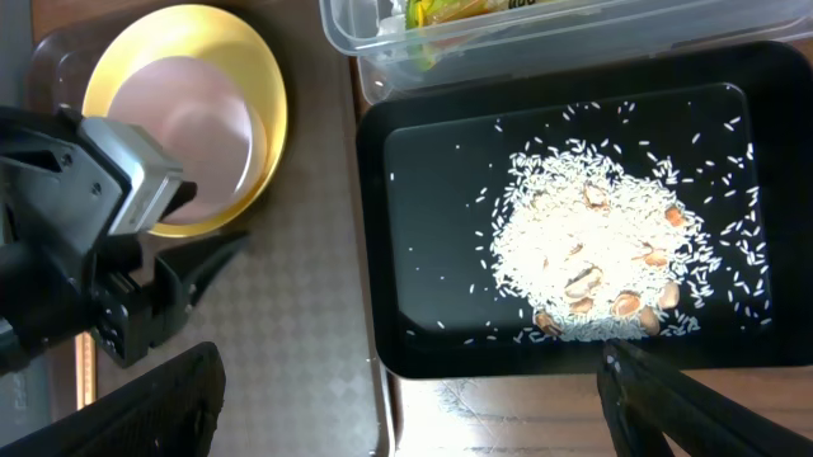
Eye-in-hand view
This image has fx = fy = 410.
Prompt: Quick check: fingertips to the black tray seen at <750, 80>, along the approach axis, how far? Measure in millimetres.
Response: 204 mm

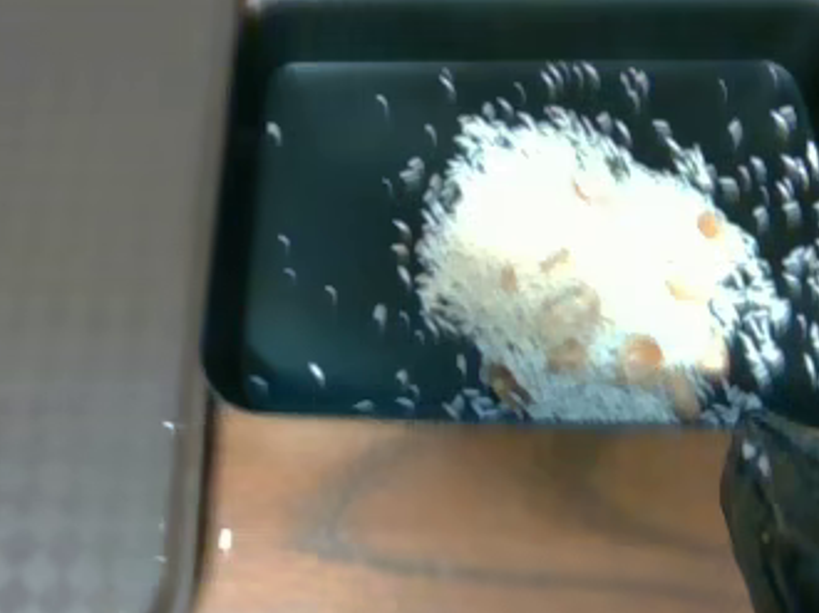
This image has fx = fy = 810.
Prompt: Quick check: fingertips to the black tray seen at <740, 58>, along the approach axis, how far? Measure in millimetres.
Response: 292 mm

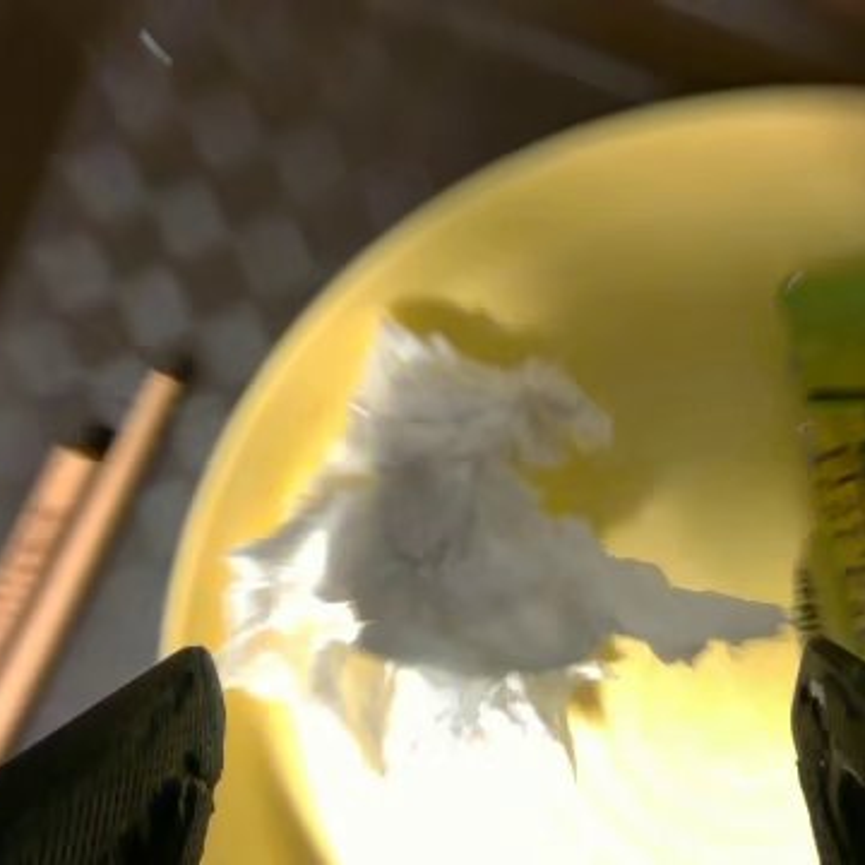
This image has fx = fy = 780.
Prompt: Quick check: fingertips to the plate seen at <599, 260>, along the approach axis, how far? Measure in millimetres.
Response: 51 mm

